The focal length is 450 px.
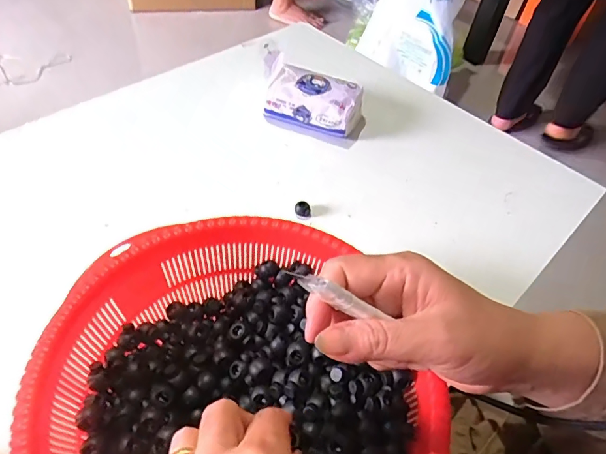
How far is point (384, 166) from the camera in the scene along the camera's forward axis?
52.1cm

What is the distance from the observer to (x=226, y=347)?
0.315 metres

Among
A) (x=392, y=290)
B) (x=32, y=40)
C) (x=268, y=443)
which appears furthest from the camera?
(x=32, y=40)

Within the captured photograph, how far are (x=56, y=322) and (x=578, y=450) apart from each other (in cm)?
35.0

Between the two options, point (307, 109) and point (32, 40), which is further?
point (32, 40)

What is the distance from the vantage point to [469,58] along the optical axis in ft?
5.662

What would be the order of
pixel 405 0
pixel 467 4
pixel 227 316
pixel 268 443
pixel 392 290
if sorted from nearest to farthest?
pixel 268 443 < pixel 392 290 < pixel 227 316 < pixel 405 0 < pixel 467 4

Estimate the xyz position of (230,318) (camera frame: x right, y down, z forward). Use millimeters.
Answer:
(-55, 69, 335)

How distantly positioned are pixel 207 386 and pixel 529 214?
39.0 centimetres

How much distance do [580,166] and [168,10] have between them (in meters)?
1.501

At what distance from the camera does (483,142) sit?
55.4cm

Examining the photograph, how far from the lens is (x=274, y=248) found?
0.345 metres

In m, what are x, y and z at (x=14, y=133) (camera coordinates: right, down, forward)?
(-0.324, -0.105, 0.501)

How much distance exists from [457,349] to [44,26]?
5.836 ft

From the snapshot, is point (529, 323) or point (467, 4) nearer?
point (529, 323)

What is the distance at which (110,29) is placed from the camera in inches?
63.45

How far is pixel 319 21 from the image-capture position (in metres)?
1.643

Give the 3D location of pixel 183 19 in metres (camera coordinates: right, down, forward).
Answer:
(-0.435, -0.756, 1.619)

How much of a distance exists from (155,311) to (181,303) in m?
0.019

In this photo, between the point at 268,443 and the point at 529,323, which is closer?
the point at 268,443

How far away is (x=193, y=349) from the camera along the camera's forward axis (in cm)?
32.3

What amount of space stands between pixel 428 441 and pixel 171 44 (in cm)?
173.0

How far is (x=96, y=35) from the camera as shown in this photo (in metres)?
1.603
